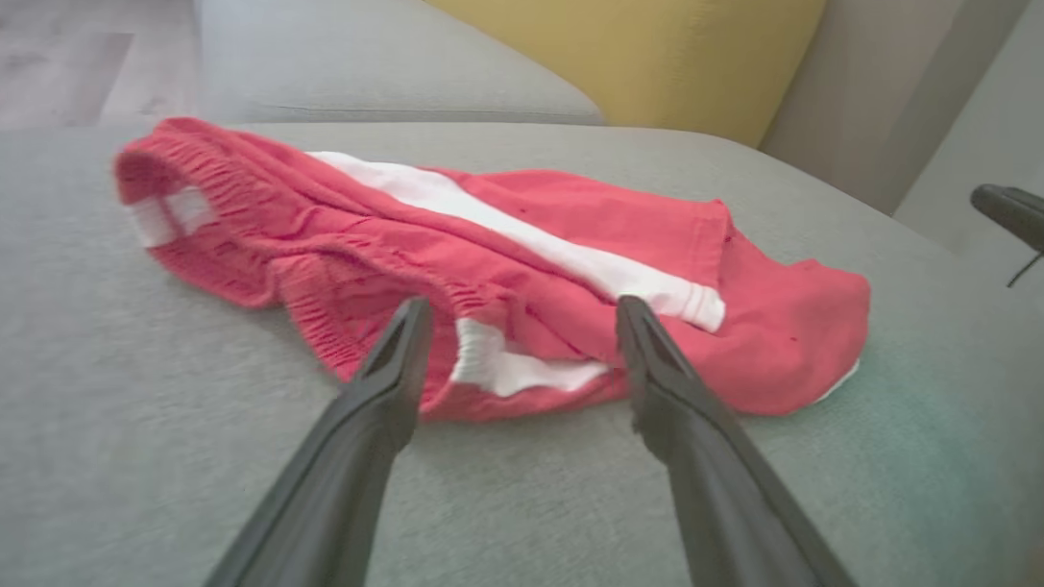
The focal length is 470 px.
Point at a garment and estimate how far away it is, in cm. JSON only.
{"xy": [344, 234], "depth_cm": 18.6}
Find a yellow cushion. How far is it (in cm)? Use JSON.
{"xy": [660, 1], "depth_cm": 70.5}
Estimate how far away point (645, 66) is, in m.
0.747
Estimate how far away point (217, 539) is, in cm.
12.8
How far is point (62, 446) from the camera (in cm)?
13.5
